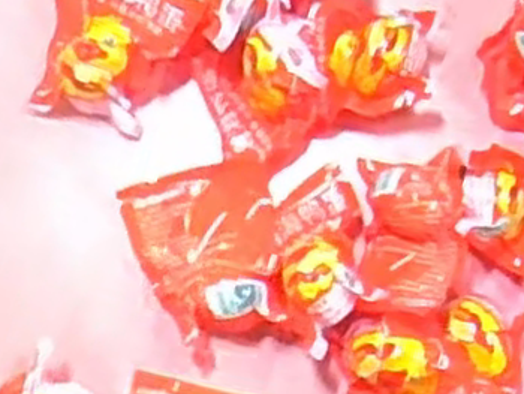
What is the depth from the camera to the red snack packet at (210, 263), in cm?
65.8
